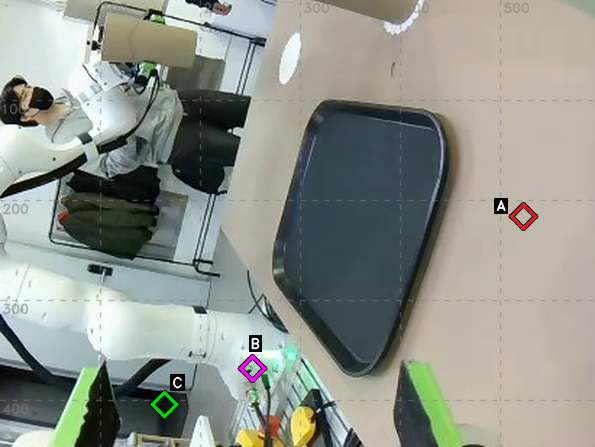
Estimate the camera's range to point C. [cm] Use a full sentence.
Point C lies at roughly 522.1 centimeters from the camera.
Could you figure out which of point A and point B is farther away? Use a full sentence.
Ranking point A and point B by depth, the farther comes out as point B.
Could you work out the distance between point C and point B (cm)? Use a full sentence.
The 3D distance between point C and point B comes to 471.6 centimeters.
